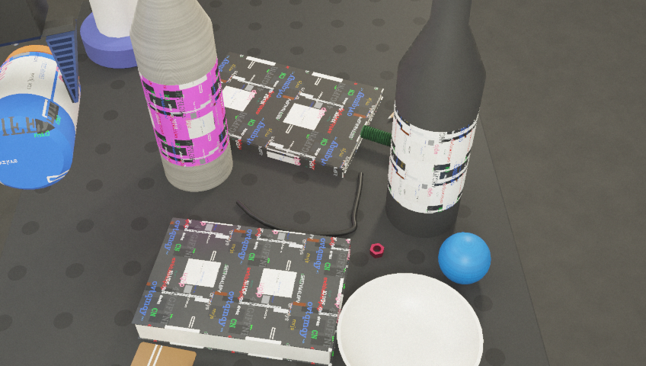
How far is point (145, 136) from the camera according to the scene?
2.717 feet

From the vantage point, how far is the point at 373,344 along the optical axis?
641mm

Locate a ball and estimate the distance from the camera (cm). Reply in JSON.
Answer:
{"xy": [464, 258], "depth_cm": 65.4}

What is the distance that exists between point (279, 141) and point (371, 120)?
117 mm

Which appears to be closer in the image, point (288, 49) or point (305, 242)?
point (305, 242)

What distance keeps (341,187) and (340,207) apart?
0.03 metres

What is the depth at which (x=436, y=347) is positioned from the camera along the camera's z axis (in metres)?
0.64

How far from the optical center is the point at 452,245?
2.175 ft

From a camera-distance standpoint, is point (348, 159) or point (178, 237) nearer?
point (178, 237)

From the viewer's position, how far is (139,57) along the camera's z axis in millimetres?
650

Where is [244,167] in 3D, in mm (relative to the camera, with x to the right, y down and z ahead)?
(-87, -17, 794)

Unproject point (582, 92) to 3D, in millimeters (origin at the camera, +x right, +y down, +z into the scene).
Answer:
(656, -228, 1795)

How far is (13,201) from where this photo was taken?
5.149 feet

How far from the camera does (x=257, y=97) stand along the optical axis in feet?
2.80

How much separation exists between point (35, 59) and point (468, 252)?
418 mm

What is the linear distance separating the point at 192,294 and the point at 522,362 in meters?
0.30

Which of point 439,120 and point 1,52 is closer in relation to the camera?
point 439,120

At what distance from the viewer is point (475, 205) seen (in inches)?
29.68
